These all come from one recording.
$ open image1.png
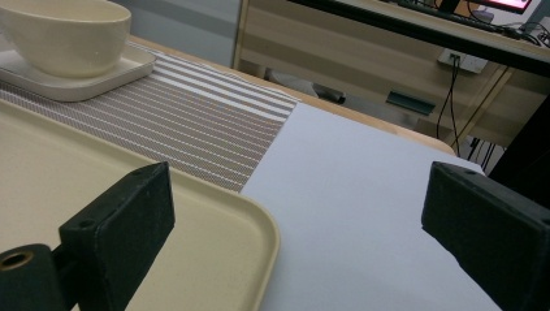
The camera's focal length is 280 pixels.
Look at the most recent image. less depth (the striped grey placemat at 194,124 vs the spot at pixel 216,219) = the spot at pixel 216,219
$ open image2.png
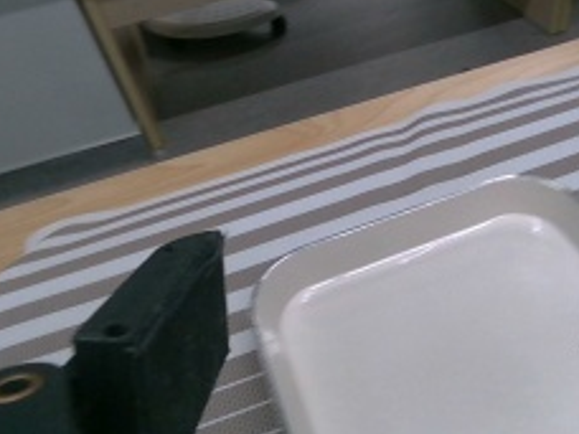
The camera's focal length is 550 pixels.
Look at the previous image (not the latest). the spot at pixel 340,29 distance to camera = 125.8 cm
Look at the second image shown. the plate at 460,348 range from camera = 21.1 cm
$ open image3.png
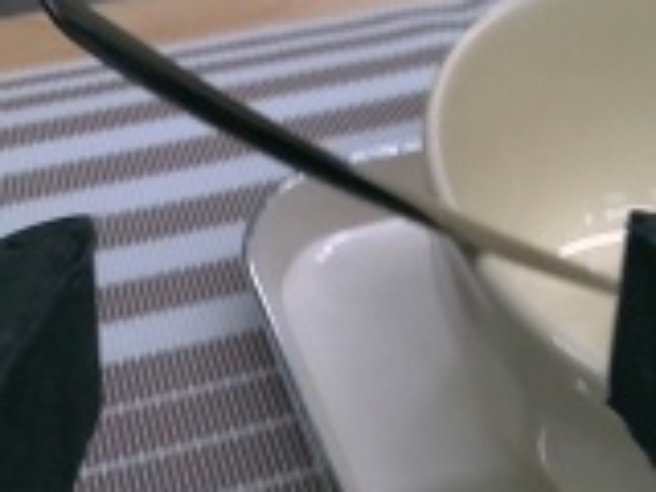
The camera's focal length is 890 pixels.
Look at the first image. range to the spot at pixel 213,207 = 19.7 cm
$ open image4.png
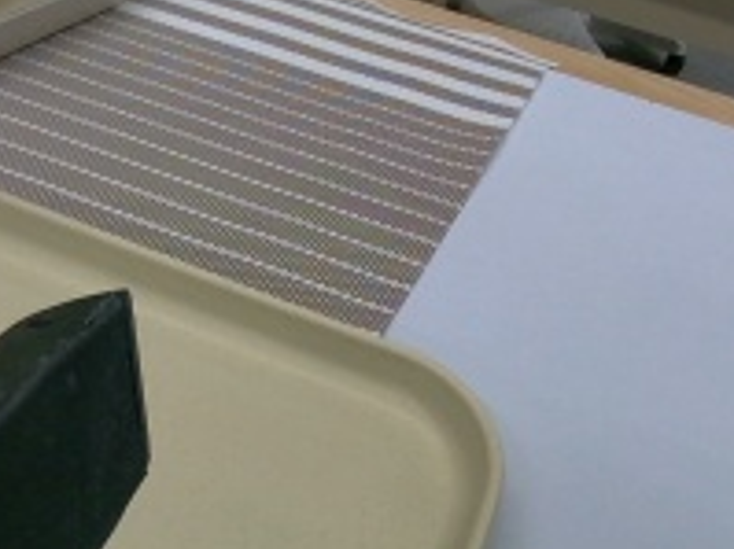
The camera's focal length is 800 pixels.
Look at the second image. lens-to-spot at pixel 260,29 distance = 178.0 cm
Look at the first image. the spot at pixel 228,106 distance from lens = 33.7 cm
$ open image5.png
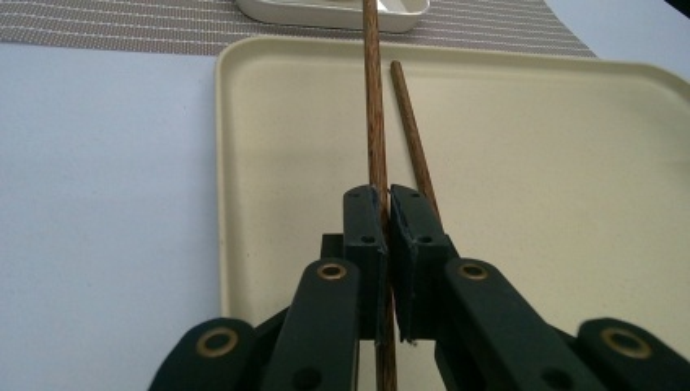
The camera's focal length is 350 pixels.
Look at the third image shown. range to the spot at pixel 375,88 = 26.7 cm
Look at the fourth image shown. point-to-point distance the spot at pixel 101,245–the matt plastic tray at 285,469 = 8.0 cm
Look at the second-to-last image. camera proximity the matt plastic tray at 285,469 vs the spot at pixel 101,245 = the matt plastic tray at 285,469
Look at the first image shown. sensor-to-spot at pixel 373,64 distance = 128.9 cm
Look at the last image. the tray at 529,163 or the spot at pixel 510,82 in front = the tray at 529,163
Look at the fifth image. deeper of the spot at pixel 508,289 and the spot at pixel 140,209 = the spot at pixel 140,209
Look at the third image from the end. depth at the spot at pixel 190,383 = 19.3 cm
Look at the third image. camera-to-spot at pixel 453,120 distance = 16.0 cm
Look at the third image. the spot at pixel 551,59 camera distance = 18.3 cm
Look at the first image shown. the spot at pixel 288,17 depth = 130.3 cm
